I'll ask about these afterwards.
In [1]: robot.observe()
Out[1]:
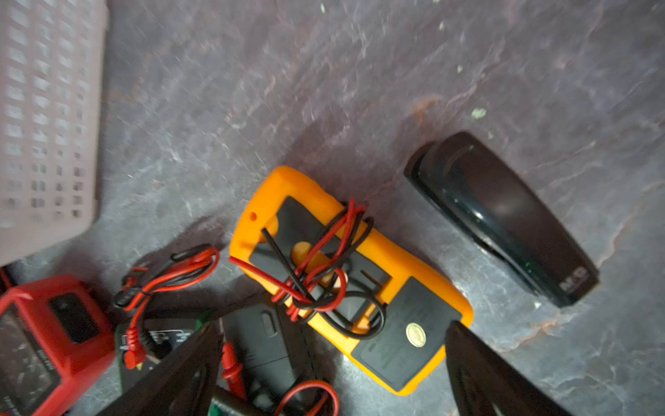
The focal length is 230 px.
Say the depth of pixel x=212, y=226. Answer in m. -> 0.186
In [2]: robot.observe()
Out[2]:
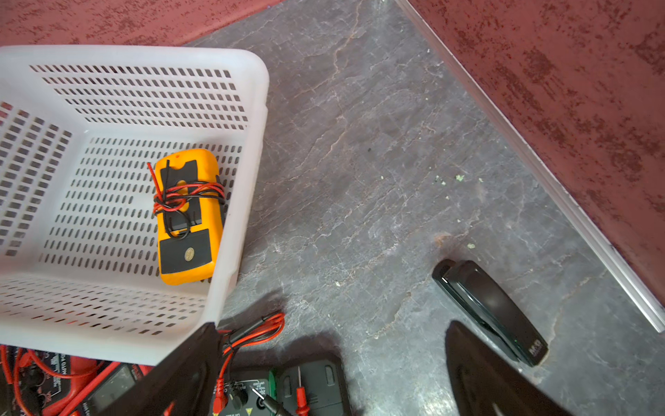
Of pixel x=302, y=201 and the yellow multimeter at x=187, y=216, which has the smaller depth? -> yellow multimeter at x=187, y=216
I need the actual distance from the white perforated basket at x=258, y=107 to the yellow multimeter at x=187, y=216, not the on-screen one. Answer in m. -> 0.133
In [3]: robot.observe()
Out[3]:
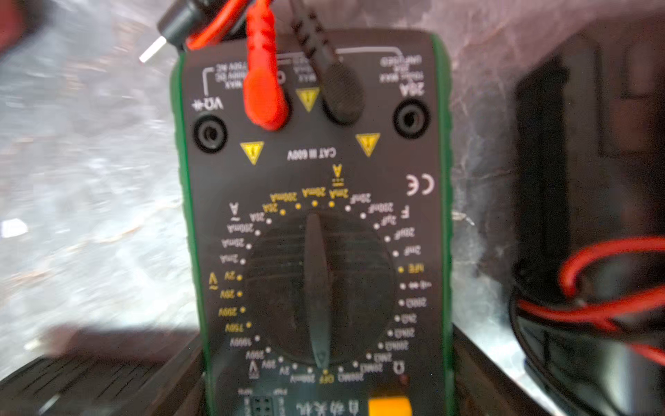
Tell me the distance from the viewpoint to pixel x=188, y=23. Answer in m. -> 0.076
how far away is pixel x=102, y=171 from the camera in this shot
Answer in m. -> 0.112
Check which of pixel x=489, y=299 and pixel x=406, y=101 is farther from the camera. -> pixel x=489, y=299
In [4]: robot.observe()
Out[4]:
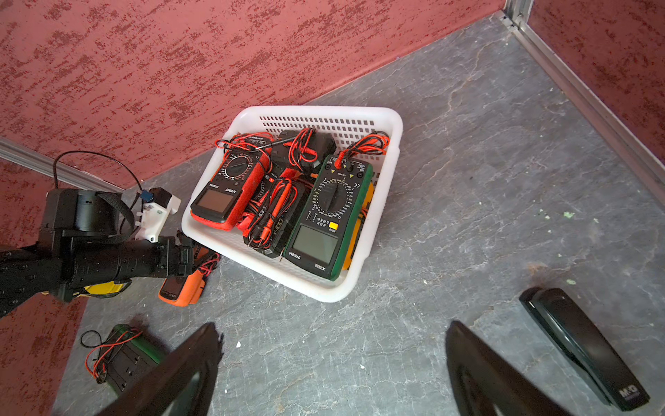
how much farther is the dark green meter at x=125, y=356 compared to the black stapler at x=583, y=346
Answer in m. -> 0.226
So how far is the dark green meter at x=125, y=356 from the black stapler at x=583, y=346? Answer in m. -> 0.688
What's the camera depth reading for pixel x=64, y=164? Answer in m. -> 0.677
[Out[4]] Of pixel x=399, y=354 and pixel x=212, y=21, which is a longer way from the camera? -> pixel x=212, y=21
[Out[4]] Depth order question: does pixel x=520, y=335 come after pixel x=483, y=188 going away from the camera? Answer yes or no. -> no
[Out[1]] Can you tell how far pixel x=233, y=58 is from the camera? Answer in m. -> 0.180
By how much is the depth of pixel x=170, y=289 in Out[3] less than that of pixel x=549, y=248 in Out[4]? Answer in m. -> 0.173
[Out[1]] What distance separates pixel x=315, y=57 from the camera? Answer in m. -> 0.168
